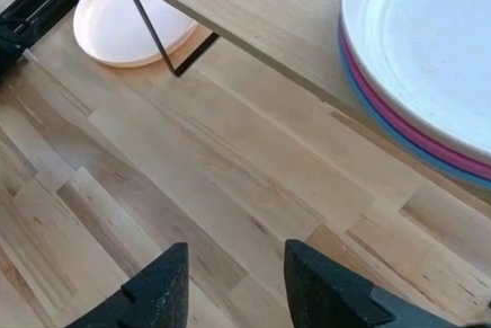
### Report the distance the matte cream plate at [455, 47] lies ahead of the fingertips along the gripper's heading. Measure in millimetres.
113 mm

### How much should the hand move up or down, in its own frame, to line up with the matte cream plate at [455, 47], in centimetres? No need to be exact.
6 cm up

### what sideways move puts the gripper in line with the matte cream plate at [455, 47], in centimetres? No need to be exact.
12 cm right

